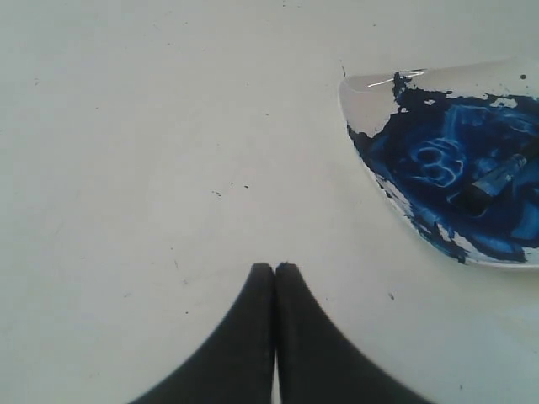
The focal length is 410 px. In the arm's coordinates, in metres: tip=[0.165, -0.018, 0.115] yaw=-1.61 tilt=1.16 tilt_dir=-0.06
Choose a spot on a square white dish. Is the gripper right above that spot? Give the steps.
Square white dish: at (365, 89)
Where the gripper would land: below the picture
Gap right in the picture ≈ 0.100 m
Gap up in the picture ≈ 0.300 m
Picture right, in the arm's axes = (cos(yaw), sin(yaw)) = (cos(-1.61), sin(-1.61)) = (-0.039, -0.999)
Picture up, in the arm's axes = (-sin(yaw), cos(yaw)) = (0.999, -0.039)
Move = gap right × picture right + gap up × picture up = 0.100 × (-0.039, -0.999) + 0.300 × (0.999, -0.039) = (0.296, -0.112) m
Goal = tip + move = (0.165, -0.018) + (0.296, -0.112) = (0.461, -0.130) m
Distance to move = √(0.296² + (-0.112)²) = 0.316 m
Lined up (within 0.02 m)? 0.316 ≥ 0.02, so no
